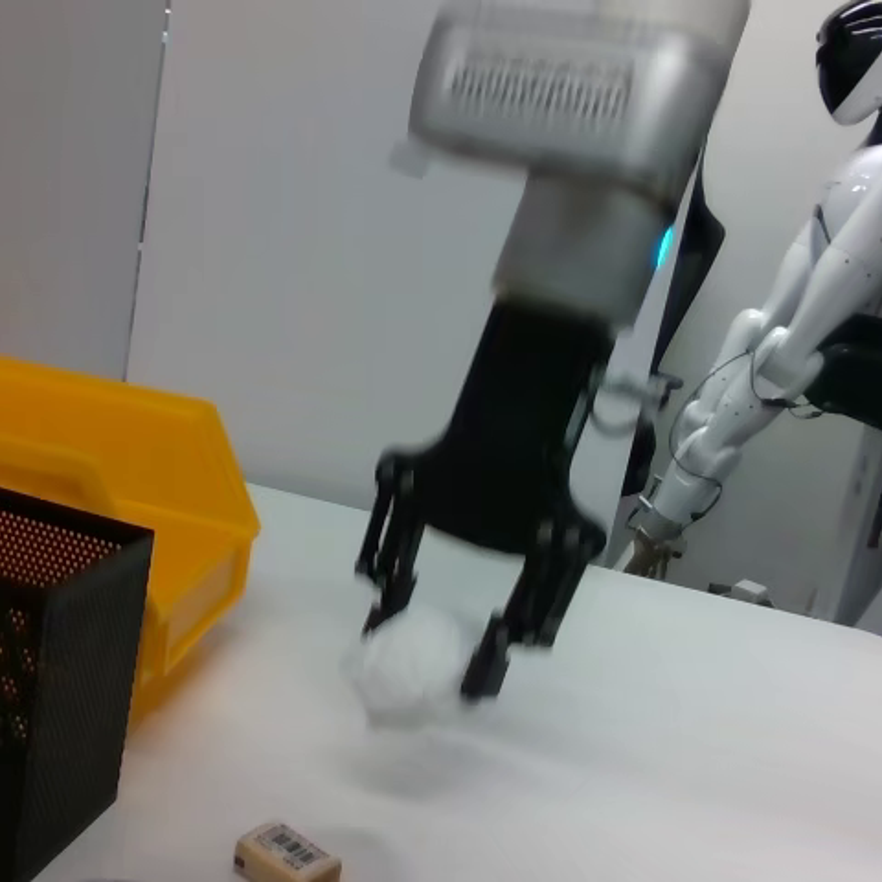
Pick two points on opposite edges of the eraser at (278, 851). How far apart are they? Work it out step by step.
Real size ~ 3.1 cm
Edges: (236, 851), (324, 851)
Size in the image = 324 - 236 = 88 px
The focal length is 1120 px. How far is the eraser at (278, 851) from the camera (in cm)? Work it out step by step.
Distance = focal length * real size / size in the image = 1120 * 3.1 / 88 = 39.5 cm
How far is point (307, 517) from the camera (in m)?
0.811
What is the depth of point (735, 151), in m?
2.526
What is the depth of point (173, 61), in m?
0.844
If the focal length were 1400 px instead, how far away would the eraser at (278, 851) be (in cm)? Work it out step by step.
Distance = focal length * real size / size in the image = 1400 * 3.1 / 88 = 49.3 cm
